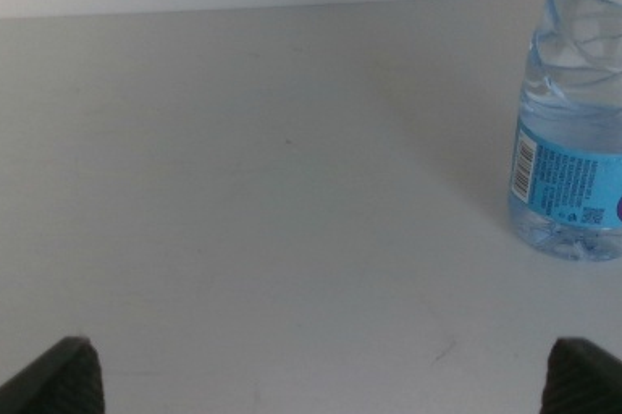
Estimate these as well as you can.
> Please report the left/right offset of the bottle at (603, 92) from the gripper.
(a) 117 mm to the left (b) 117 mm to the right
b
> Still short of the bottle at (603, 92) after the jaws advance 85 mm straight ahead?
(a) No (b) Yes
b
